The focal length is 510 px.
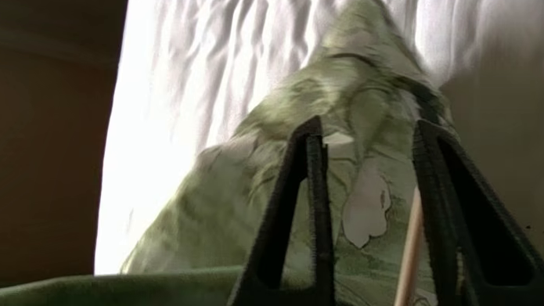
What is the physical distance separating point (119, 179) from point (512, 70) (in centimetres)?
58.3

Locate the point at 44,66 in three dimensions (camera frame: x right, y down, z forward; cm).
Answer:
(-67.3, -25.6, 158.6)

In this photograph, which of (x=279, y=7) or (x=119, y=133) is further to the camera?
(x=119, y=133)

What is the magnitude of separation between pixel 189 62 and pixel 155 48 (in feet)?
0.277

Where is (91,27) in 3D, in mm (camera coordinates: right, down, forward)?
(-549, -386, 1618)

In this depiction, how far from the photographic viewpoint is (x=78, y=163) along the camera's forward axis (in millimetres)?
1722

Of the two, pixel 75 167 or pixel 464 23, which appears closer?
pixel 464 23

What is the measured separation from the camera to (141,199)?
723mm

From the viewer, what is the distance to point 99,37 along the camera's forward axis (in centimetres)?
164.2

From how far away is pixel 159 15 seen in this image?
2.330 feet

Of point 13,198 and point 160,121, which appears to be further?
point 13,198

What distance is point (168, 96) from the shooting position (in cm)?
68.6

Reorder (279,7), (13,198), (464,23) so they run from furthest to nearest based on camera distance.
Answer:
(13,198) → (279,7) → (464,23)

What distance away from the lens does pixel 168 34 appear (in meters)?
0.692

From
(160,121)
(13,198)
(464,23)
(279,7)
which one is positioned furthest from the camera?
(13,198)

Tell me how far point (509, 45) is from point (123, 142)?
0.570 m

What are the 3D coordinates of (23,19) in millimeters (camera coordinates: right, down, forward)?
(-702, -378, 1519)

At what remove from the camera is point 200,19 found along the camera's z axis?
644 millimetres

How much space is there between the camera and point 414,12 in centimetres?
42.0

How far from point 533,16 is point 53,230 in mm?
1692

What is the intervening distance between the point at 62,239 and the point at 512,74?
5.536 feet

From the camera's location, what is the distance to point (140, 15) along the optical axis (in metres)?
0.745

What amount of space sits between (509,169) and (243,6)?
36.3cm
